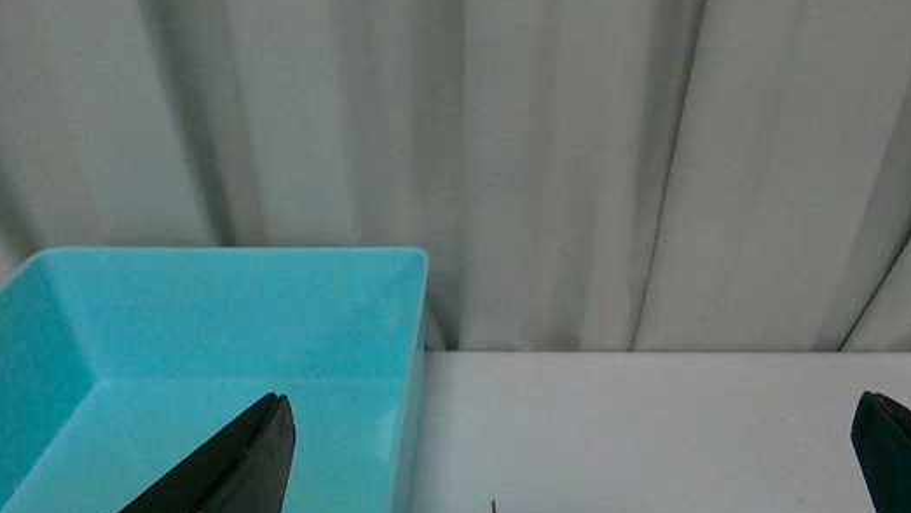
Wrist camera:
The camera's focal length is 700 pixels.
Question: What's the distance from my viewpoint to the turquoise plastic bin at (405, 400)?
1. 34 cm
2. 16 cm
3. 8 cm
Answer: 1. 34 cm

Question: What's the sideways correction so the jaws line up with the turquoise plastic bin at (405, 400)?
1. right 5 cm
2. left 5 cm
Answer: 2. left 5 cm

